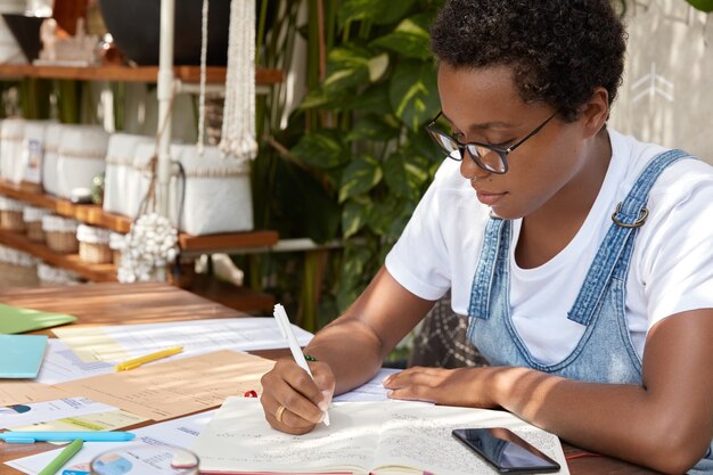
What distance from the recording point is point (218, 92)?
270cm

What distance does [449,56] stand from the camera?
1302 millimetres

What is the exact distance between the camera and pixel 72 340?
1.53 meters

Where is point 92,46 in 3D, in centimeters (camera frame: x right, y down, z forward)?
(-86, -62, 326)

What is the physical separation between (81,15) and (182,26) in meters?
1.03

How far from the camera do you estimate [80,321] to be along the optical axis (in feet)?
5.41

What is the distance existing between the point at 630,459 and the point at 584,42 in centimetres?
52

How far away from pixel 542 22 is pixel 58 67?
2389mm

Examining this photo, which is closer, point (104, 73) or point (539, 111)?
point (539, 111)

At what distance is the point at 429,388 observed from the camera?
1.30 m

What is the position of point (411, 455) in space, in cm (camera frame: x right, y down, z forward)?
(6, 23, 106)

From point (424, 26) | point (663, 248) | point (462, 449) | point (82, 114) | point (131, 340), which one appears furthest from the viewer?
point (82, 114)

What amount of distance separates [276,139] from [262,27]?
1.12ft

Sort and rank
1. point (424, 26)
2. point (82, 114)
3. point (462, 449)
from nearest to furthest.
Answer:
point (462, 449) < point (424, 26) < point (82, 114)

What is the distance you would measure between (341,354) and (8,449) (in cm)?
49

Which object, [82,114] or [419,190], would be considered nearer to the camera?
[419,190]

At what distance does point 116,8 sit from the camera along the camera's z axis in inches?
108

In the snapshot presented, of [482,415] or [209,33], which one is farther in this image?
[209,33]

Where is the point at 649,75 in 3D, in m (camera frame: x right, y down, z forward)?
(0.64, -0.35, 2.20)

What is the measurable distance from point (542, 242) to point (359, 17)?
1.37 metres

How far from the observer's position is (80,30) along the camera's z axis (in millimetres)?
3387

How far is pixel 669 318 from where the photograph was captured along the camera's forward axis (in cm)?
122

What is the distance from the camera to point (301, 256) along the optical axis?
3.18 metres
